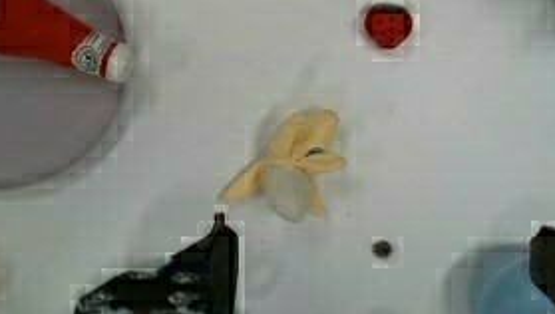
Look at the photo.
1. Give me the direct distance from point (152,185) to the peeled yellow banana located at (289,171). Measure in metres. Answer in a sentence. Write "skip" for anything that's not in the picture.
A straight line from point (152,185) to the peeled yellow banana located at (289,171) would be 0.128 m long.
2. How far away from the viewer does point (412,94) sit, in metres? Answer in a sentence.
Judging by eye, point (412,94) is 0.584 m from the camera.
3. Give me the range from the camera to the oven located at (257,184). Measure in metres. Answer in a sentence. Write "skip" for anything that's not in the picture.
skip
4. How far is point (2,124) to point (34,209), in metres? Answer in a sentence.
As the crow flies, point (2,124) to point (34,209) is 0.083 m.
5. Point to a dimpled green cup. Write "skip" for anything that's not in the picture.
skip
